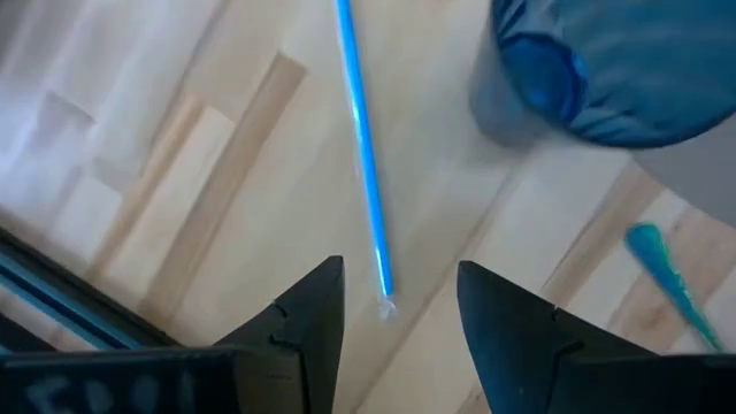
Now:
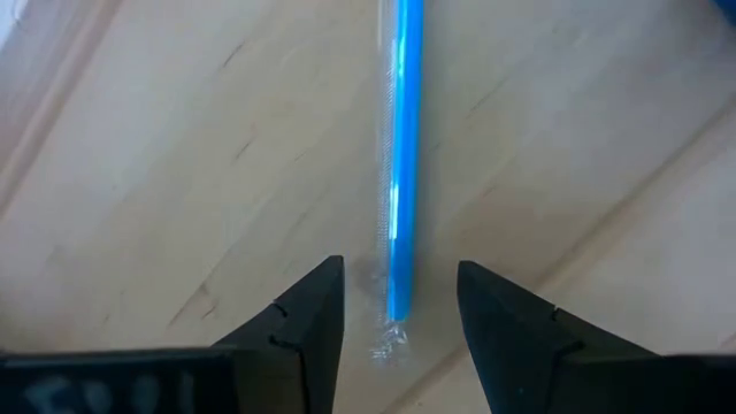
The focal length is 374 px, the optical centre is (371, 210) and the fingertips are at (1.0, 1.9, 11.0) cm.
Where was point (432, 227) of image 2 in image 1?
[399, 238]
